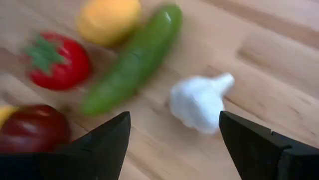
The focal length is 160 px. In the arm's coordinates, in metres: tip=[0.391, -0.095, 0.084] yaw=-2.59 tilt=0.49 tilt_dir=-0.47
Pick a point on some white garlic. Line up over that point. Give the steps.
White garlic: at (199, 102)
Where the gripper would land: (188, 112)
Gap right in the picture ~ 0.012 m
Gap up in the picture ~ 0.009 m
Picture right, in the arm's axes = (cos(yaw), sin(yaw)) = (cos(-2.59), sin(-2.59)) = (-0.852, -0.524)
Picture up, in the arm's axes = (-sin(yaw), cos(yaw)) = (0.524, -0.852)
Move = gap right * picture right + gap up * picture up = 0.012 * (-0.852, -0.524) + 0.009 * (0.524, -0.852) = (-0.006, -0.014) m
Goal = tip + move = (0.391, -0.095) + (-0.006, -0.014) = (0.385, -0.109) m
Distance to move = sqrt((-0.006)**2 + (-0.014)**2) = 0.015 m
Lined up before moving (within 0.02 m)? 0.015 < 0.02, so yes
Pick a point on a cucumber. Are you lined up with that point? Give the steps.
Cucumber: at (132, 57)
Where the gripper would land: (188, 112)
Gap right in the picture ~ -0.060 m
Gap up in the picture ~ 0.058 m
Picture right, in the arm's axes = (cos(yaw), sin(yaw)) = (cos(-2.59), sin(-2.59)) = (-0.852, -0.524)
Picture up, in the arm's axes = (-sin(yaw), cos(yaw)) = (0.524, -0.852)
Move = gap right * picture right + gap up * picture up = -0.060 * (-0.852, -0.524) + 0.058 * (0.524, -0.852) = (0.082, -0.018) m
Goal = tip + move = (0.391, -0.095) + (0.082, -0.018) = (0.473, -0.113) m
Distance to move = sqrt(0.082**2 + (-0.018)**2) = 0.084 m
Lined up (within 0.02 m)? 0.084 >= 0.02, so no
